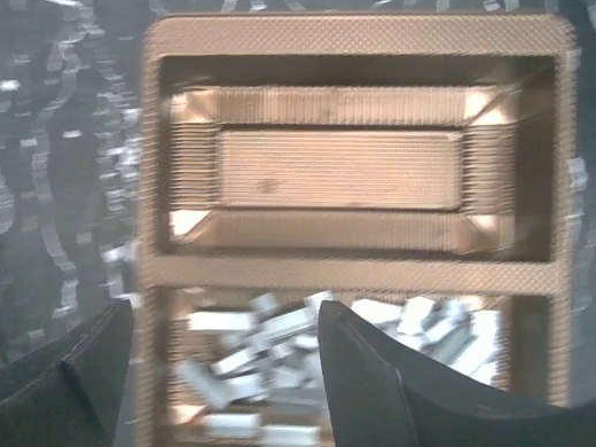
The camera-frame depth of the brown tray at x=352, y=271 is 25 centimetres.
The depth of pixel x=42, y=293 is 27 centimetres.
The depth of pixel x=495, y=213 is 29 centimetres.
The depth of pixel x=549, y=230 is 26 centimetres.
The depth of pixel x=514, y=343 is 28 centimetres.
